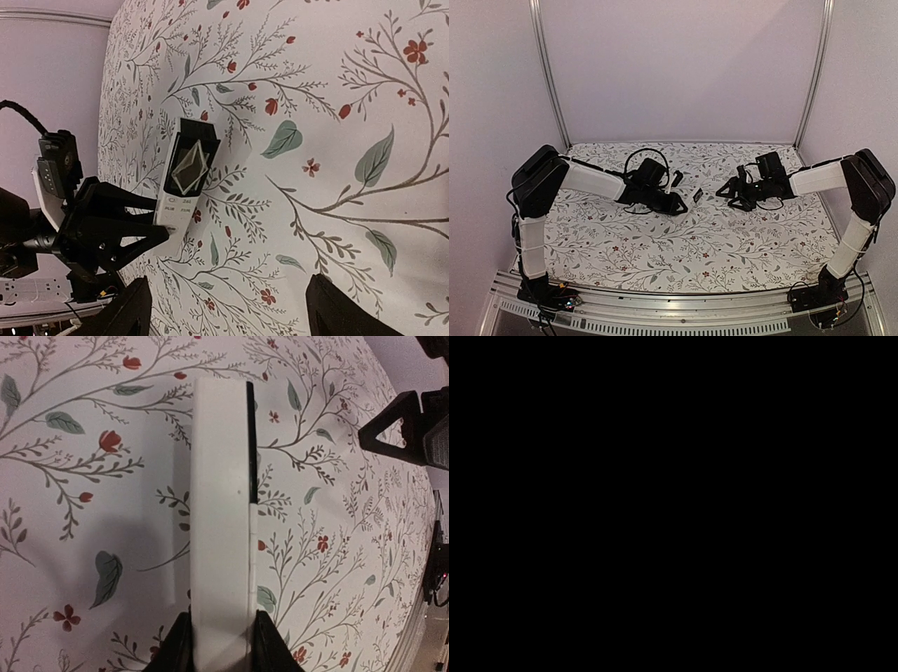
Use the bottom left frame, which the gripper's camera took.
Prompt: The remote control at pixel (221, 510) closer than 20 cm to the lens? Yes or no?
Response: Yes.

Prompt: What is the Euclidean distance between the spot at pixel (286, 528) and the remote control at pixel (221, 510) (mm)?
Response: 85 mm.

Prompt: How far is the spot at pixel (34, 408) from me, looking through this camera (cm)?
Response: 9.0 cm.

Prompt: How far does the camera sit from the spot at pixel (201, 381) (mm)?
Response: 87 mm.

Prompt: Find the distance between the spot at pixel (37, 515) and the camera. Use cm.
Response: 8.6 cm.

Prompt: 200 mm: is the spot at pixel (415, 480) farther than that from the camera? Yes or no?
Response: Yes.

